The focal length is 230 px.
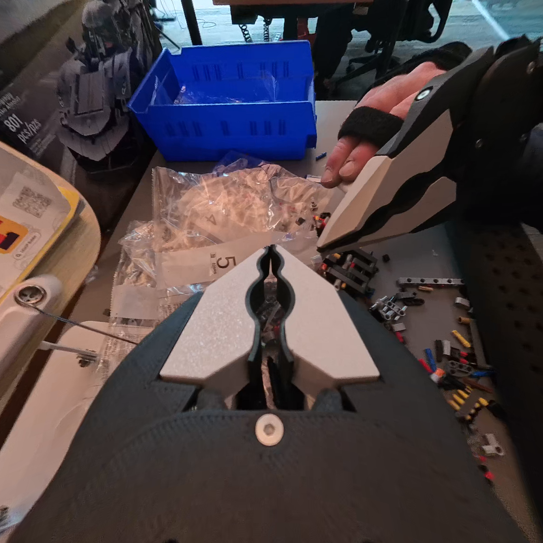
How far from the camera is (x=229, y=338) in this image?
7.5 cm

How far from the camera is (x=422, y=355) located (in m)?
0.255

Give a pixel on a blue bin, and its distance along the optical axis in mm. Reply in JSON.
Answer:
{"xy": [235, 117], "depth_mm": 352}

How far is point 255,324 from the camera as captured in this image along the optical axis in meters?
0.080

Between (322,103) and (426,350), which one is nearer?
(426,350)

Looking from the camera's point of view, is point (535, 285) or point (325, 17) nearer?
point (535, 285)

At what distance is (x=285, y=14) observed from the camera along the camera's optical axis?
1.122 metres

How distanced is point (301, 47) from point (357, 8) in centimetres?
112.3

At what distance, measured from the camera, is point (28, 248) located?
123 millimetres

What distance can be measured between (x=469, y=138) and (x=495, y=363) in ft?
0.754

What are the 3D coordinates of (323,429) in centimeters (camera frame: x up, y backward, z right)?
(-3.4, -4.9, 1.1)

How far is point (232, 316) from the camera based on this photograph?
3.26 inches

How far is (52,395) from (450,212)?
42.3 centimetres

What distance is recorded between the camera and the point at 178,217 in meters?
0.328

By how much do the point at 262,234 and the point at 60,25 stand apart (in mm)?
343

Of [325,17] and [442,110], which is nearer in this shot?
[442,110]

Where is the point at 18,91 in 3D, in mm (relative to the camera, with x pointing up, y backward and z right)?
(186, -235, -261)

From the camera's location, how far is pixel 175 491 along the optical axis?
0.135ft
